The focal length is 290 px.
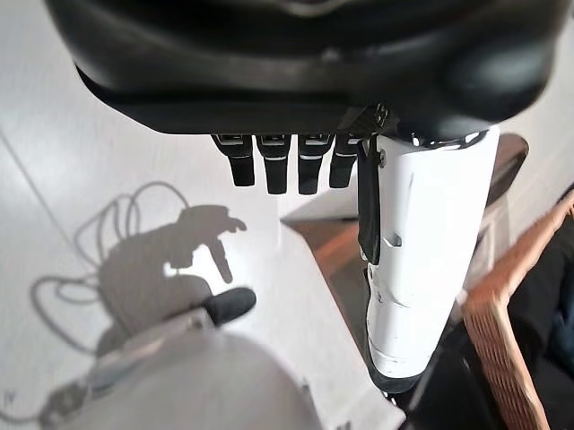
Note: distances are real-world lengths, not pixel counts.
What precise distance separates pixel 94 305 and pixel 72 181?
0.233 m

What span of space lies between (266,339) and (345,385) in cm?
20.9

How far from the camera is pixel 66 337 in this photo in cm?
49.8

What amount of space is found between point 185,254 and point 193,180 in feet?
0.511

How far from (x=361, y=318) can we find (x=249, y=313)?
263 millimetres

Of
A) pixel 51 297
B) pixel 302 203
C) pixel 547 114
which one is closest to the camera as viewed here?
pixel 51 297

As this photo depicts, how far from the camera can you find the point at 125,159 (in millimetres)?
581

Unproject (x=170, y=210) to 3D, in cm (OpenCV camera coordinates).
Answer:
(-25.1, 0.2, 59.0)

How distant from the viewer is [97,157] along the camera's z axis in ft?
1.852

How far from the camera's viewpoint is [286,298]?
63.3 centimetres

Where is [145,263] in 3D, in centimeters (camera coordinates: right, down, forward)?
(-28.4, 10.3, 55.6)

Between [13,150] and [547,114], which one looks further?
[547,114]

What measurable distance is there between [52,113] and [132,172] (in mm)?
179

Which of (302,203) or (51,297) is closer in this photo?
(51,297)

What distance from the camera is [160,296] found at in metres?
0.554

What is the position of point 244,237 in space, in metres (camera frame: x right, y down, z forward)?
(-0.109, 0.060, 0.628)

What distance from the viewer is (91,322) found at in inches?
20.15

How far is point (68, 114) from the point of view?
0.562m

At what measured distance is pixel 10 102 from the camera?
0.535 meters

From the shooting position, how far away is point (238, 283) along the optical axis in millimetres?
606

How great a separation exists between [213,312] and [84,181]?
1.142 feet

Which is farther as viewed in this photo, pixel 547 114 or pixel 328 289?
pixel 547 114

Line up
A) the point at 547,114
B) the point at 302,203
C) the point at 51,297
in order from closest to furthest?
the point at 51,297 → the point at 302,203 → the point at 547,114
